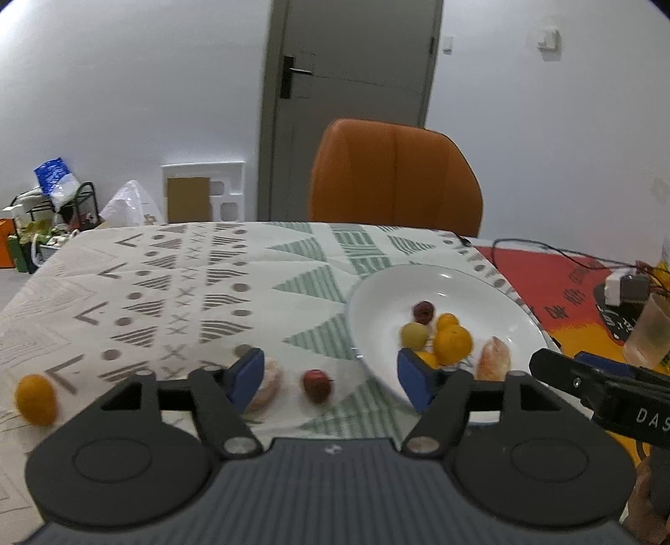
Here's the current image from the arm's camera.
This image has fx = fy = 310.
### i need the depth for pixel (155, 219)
about 139.7 centimeters

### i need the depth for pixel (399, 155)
about 73.7 centimeters

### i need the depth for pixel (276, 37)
about 117.1 centimeters

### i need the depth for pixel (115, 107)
about 116.9 centimeters

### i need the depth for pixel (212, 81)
about 124.3 centimeters

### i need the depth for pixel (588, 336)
about 33.6 centimeters

